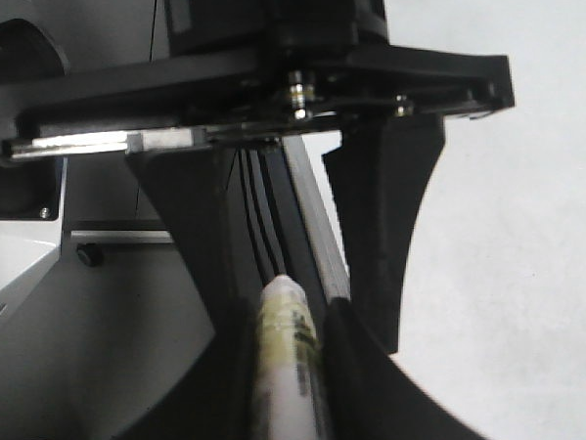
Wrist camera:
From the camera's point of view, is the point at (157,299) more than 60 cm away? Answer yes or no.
yes
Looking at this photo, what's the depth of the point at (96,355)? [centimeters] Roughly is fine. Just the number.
129
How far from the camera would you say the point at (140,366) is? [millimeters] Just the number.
1277
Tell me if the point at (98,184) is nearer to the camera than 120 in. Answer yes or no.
yes
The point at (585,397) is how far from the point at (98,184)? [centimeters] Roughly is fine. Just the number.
126
